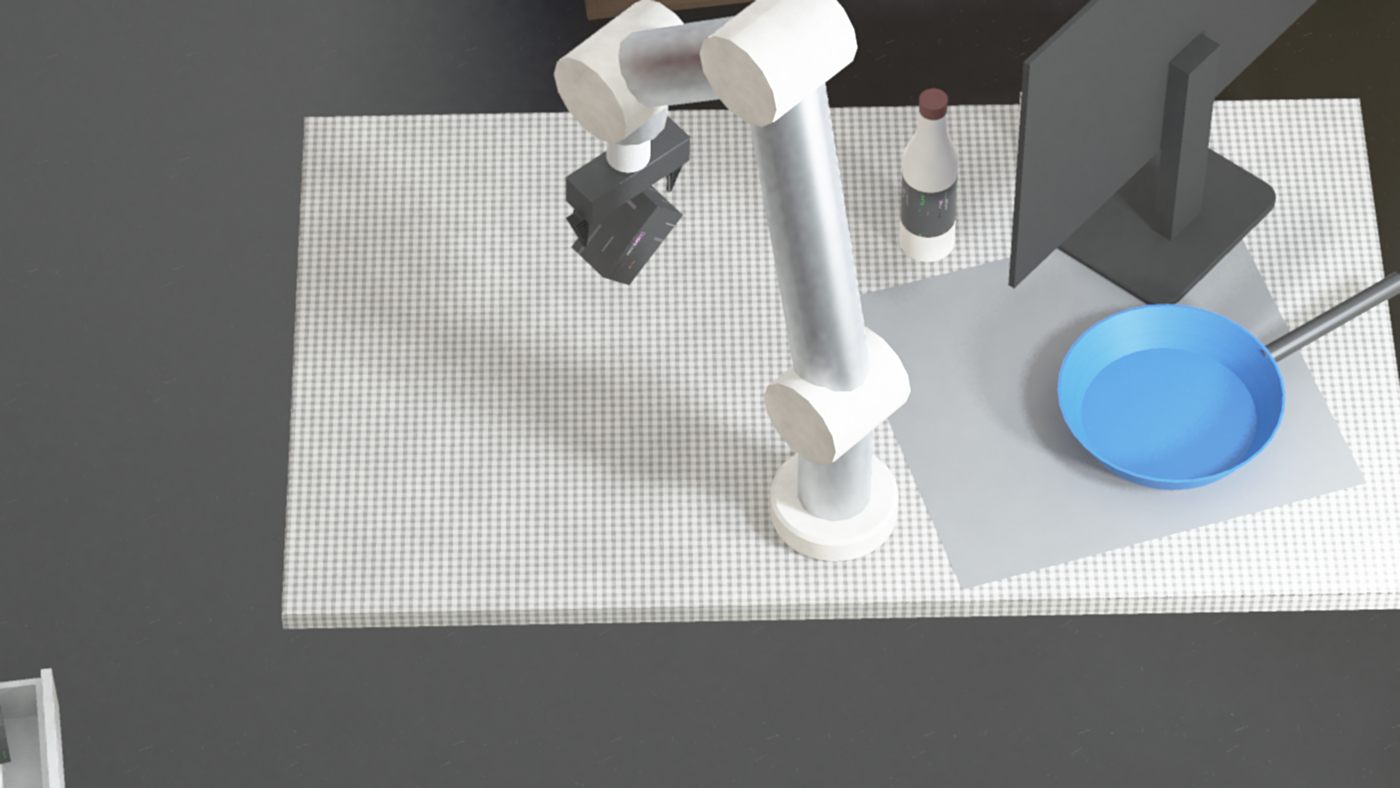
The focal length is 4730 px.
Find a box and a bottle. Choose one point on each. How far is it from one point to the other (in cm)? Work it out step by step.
Box: at (629, 236), depth ≈ 487.8 cm
Bottle: at (929, 183), depth ≈ 505.6 cm
Offset across the image ≈ 32.4 cm
Depth offset = 505.6 − 487.8 = 17.8 cm
Distance = √(offset across the image² + depth offset²) = √(32.4² + 17.8²) = 37.0 cm
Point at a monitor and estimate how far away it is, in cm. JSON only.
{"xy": [1138, 142], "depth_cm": 500.8}
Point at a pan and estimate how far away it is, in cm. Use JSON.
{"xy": [1185, 389], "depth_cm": 503.8}
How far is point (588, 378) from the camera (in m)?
5.059
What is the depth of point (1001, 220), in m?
5.193
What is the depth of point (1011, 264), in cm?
492.3
